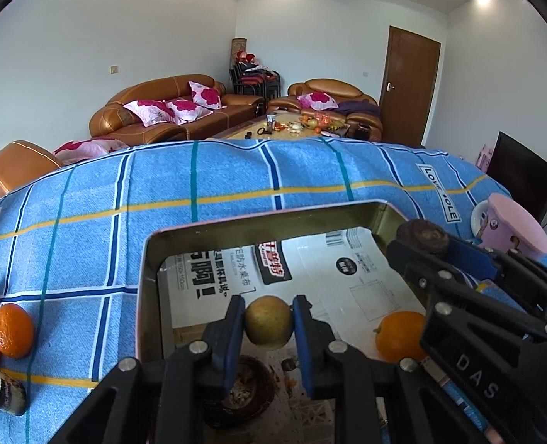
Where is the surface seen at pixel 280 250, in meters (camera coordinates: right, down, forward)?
(0.006, 0.023, 0.190)

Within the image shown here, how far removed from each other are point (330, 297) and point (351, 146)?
0.624 feet

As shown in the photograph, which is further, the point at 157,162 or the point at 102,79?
the point at 102,79

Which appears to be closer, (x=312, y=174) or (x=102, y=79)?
(x=312, y=174)

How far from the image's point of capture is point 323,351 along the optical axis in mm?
70

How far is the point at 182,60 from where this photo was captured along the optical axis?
2450 mm

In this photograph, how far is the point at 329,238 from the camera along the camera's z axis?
204 millimetres

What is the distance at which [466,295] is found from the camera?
6.7cm

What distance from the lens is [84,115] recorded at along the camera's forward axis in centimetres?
153.8

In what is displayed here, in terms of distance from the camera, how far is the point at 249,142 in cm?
26.7

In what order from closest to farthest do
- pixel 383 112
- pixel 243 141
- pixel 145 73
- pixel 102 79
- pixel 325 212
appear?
pixel 325 212
pixel 243 141
pixel 102 79
pixel 145 73
pixel 383 112

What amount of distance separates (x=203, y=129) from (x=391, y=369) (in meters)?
2.247

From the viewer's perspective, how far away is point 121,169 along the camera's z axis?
0.206 meters

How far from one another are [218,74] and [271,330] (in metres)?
4.065

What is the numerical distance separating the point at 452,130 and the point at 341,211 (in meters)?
3.693

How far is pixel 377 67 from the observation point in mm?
2945

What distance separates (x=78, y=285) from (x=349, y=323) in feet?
0.719

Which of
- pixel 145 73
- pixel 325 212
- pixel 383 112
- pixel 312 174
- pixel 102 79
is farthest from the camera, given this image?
pixel 383 112

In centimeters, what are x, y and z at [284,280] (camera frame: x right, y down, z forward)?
(0.8, 4.4, 17.3)

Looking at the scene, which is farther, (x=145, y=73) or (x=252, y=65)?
(x=252, y=65)

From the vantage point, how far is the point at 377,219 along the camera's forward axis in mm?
207

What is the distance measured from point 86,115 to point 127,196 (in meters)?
2.374

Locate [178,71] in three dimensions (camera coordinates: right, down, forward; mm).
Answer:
(-1218, -2018, 2461)
